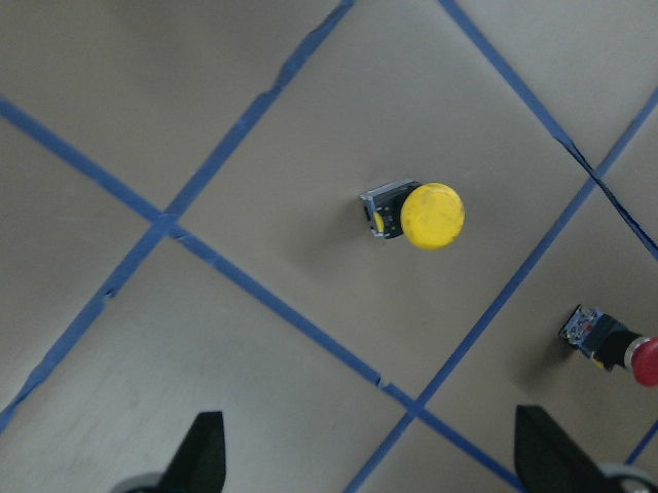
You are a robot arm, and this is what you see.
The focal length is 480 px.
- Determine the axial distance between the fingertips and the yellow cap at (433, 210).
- Roughly 124 millimetres.
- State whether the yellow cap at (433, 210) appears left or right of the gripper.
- Right.
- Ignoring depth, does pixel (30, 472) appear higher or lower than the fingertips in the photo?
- Lower.
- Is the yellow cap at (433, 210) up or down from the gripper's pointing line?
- Up.
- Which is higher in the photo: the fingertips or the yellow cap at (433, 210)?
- The yellow cap at (433, 210).
